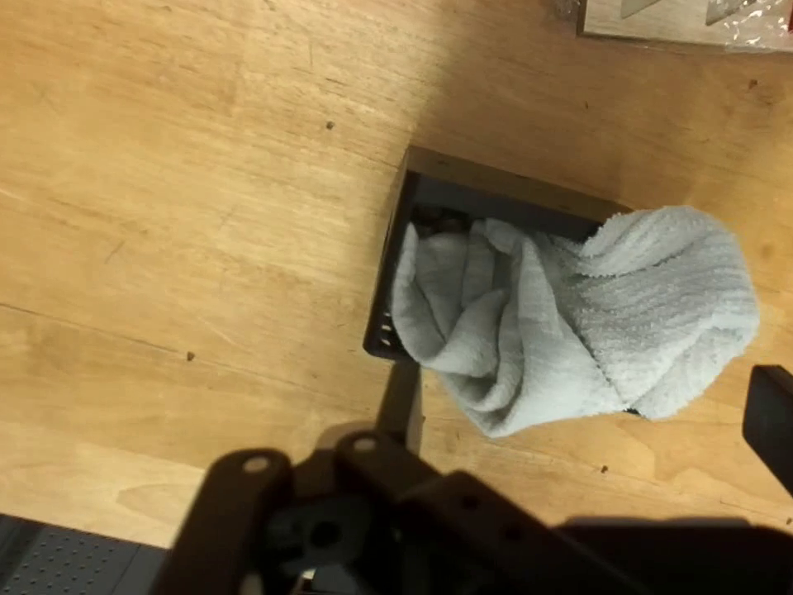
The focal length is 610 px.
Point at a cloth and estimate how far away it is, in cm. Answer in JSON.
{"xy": [652, 313], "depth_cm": 23.6}
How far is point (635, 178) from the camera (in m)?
0.372
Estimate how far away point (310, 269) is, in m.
0.371
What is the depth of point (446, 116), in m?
0.350
